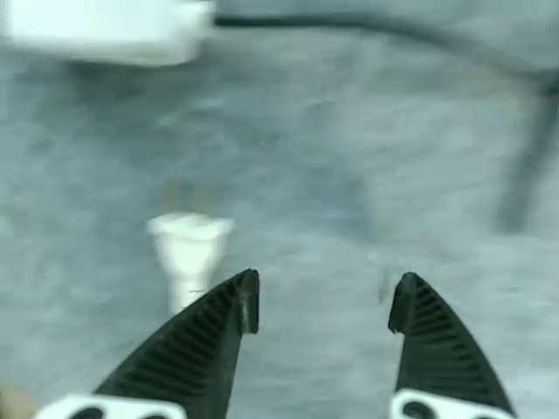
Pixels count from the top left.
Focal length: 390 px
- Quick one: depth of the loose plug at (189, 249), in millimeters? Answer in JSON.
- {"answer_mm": 151}
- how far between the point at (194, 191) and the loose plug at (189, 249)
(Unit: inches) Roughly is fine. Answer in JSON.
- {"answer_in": 1}
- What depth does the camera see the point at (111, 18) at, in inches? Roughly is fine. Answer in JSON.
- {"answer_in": 5}
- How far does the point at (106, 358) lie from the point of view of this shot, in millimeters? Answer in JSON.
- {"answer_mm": 165}
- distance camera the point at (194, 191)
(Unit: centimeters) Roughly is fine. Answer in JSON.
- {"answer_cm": 15}
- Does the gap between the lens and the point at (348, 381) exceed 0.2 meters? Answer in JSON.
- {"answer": false}
